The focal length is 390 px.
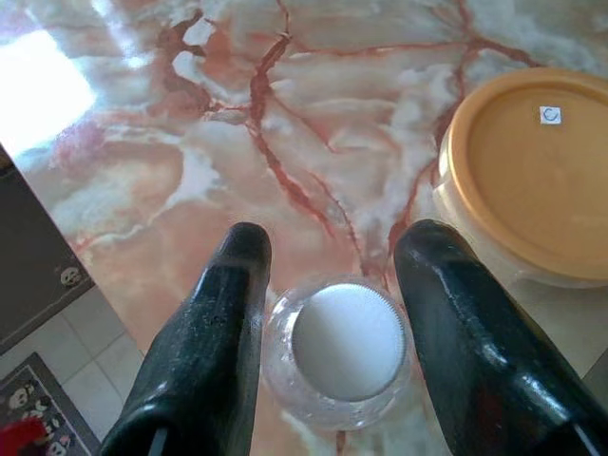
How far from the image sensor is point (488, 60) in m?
0.302

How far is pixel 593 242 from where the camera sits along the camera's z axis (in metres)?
0.188

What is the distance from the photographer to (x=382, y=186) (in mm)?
256

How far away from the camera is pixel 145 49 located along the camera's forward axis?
30.9 cm

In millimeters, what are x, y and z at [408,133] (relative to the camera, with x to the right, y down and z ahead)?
(71, -64, 274)

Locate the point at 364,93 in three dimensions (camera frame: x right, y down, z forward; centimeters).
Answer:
(4.2, -9.7, 28.8)

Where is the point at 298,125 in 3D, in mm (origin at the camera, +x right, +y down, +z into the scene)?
(-6, -70, 277)

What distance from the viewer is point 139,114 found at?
0.927 feet

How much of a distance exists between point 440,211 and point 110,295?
0.210m

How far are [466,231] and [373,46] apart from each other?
18.5 cm

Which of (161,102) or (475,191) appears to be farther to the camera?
(161,102)

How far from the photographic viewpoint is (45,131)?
27.9cm

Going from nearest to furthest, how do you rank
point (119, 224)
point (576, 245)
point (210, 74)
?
point (576, 245), point (119, 224), point (210, 74)

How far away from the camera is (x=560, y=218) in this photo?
0.197 meters

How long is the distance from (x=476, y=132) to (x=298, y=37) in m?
0.175

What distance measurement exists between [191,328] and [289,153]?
0.713 ft

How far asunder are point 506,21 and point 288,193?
0.789 feet

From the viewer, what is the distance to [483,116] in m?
0.212

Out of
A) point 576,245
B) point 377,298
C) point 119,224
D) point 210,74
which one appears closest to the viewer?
point 377,298

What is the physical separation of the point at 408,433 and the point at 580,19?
0.350 meters

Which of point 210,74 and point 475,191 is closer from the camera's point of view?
point 475,191

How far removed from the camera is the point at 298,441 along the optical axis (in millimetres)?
196

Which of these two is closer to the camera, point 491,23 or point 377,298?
point 377,298
